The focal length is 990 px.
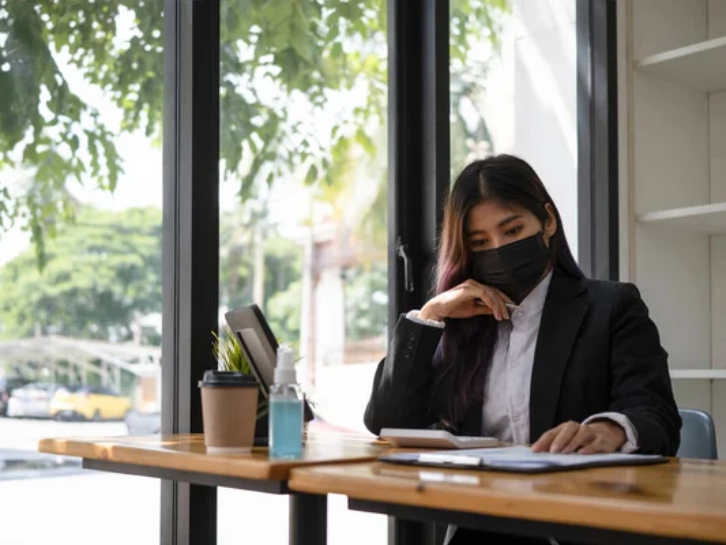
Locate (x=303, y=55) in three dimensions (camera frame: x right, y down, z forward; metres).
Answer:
(-0.16, -0.58, 2.66)

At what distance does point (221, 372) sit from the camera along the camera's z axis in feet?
5.19

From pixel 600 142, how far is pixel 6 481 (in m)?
2.18

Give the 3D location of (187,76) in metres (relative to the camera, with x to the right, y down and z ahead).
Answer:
(-0.41, -0.45, 2.31)

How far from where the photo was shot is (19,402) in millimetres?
2051

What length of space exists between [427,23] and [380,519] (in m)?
1.41

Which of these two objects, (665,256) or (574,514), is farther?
(665,256)

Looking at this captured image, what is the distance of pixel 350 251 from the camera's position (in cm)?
327

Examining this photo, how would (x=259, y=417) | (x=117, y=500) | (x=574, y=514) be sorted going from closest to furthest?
1. (x=574, y=514)
2. (x=259, y=417)
3. (x=117, y=500)

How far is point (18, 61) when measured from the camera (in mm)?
2081

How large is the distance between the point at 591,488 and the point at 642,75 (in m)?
2.50

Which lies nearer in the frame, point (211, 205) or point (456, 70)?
point (211, 205)

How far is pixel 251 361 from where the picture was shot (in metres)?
1.78

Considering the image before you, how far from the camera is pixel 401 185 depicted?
2.83 meters

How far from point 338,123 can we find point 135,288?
851mm

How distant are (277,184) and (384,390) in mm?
744

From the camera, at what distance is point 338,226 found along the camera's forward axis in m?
2.99

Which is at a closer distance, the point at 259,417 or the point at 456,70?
the point at 259,417

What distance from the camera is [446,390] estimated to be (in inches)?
83.0

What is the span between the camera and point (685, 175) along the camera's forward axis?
134 inches

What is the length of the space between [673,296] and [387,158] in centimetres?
113

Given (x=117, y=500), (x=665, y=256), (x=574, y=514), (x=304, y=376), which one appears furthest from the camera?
(x=665, y=256)

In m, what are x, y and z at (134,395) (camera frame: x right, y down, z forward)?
(-0.52, 0.28, 2.24)
